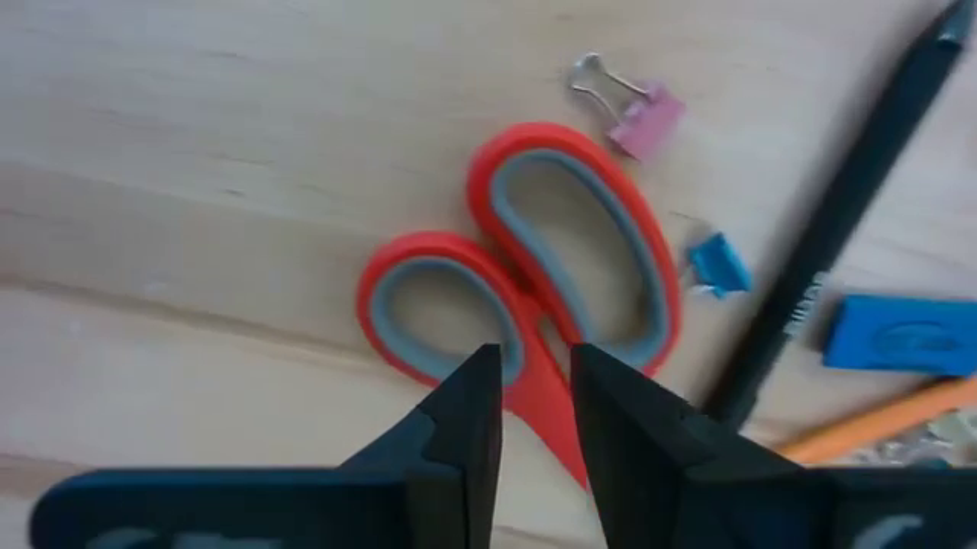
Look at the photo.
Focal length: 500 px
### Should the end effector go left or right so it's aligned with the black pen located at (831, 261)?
Right.

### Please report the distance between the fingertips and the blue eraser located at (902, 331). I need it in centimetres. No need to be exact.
10 cm.

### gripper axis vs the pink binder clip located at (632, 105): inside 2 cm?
No.

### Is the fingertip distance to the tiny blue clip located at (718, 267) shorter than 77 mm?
Yes.

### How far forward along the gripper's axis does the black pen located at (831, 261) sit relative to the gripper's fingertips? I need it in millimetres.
23 mm.

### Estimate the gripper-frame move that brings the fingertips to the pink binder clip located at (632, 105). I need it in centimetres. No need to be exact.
2 cm to the right, 5 cm up, 3 cm forward.

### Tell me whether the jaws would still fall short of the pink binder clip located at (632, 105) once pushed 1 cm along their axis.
Yes.

